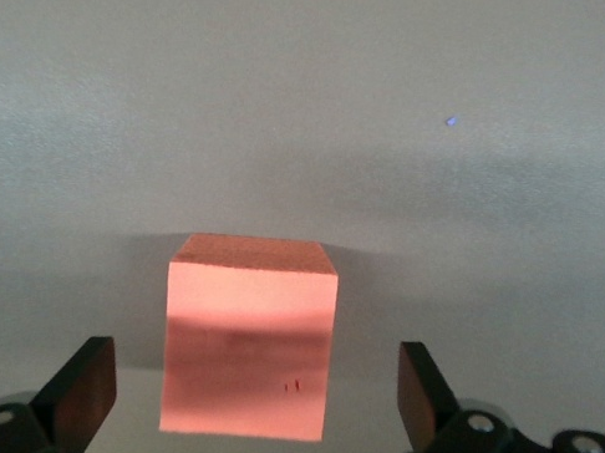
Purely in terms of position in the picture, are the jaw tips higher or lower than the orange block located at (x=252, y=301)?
lower
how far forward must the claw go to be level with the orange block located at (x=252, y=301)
0.4 inches
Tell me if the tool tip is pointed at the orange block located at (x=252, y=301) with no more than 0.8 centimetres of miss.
no
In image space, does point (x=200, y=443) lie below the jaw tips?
yes
